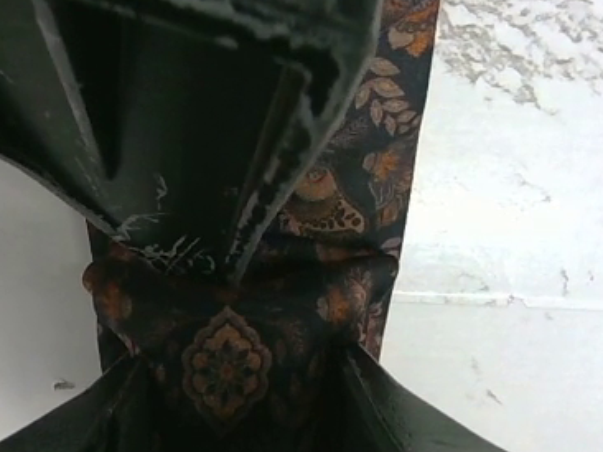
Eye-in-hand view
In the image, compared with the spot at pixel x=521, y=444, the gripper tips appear higher.
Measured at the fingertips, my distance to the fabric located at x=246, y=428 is 3.3 centimetres.
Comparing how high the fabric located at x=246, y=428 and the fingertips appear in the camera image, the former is lower.
